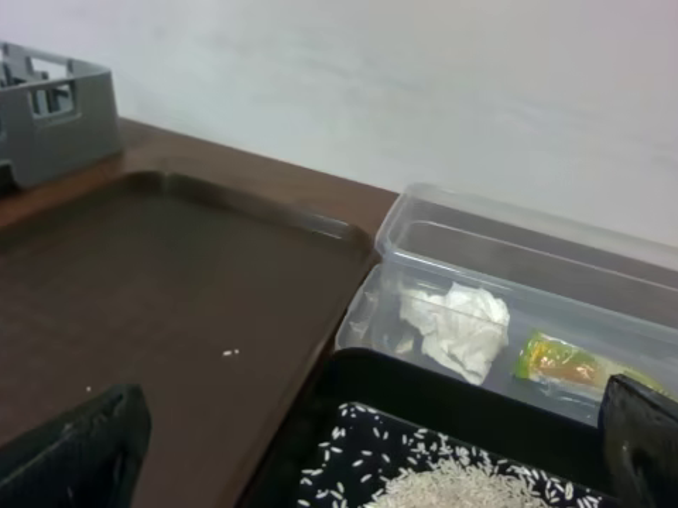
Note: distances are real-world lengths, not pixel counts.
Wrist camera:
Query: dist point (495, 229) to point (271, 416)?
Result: 23.3 cm
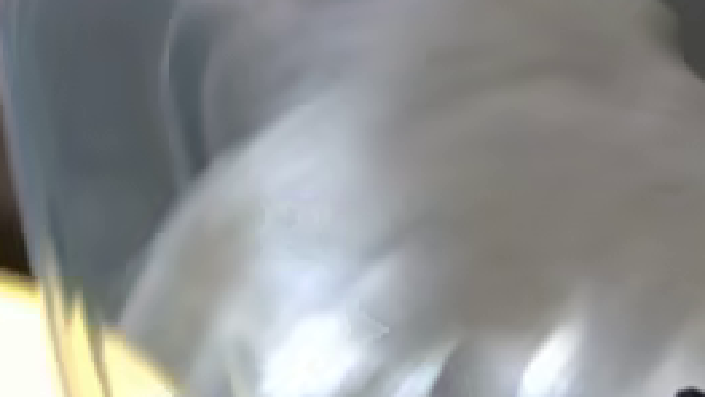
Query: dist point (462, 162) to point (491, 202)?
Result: 1.2 cm
